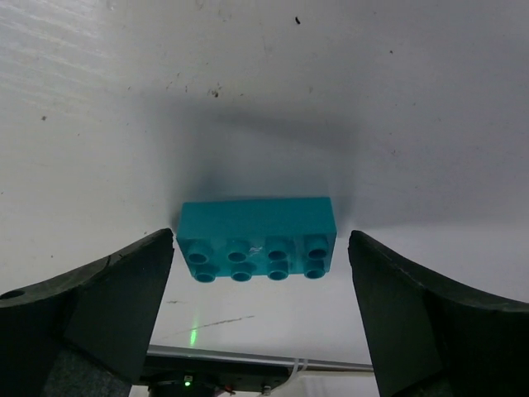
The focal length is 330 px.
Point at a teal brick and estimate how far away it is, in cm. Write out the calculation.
Location: (254, 222)
Opposite edges: (179, 243), (335, 236)
Apparent span = √((335 - 179)² + (243 - 236)²) = 156 px
Actual span ≈ 6.3 cm
Distance = focal length · actual span / apparent span = 330 · 6.3 / 156 = 13.3 cm
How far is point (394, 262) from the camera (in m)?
0.101
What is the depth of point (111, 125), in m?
0.109
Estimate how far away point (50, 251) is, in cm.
16.5
